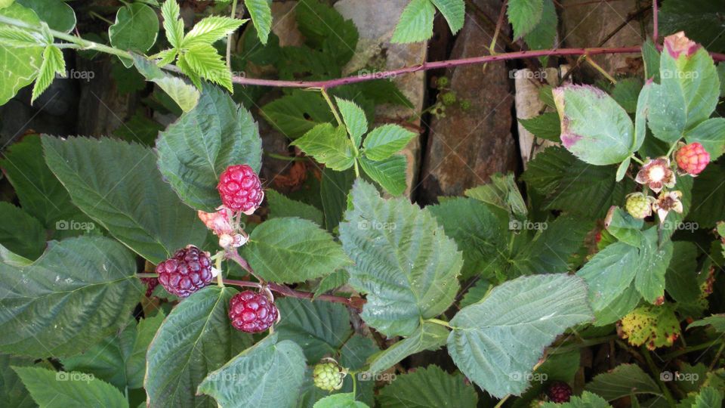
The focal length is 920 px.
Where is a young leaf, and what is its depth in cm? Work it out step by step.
Location: (122, 193)
Edge pixels: (44, 136), (199, 245)
Apparent size = sqrt((199 - 44)^2 + (245 - 136)^2) = 189 px
Actual size: about 7.2 cm
Depth = focal length * actual size / apparent size = 920 * 7.2 / 189 = 35.0 cm
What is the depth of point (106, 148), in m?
0.35
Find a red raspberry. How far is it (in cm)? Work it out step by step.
Location: (185, 271)
Edge pixels: (161, 284), (210, 259)
Apparent size = sqrt((210 - 161)^2 + (284 - 259)^2) = 55 px
Actual size: about 1.8 cm
Depth = focal length * actual size / apparent size = 920 * 1.8 / 55 = 30.1 cm
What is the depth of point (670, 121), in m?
0.35
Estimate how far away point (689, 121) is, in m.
0.35
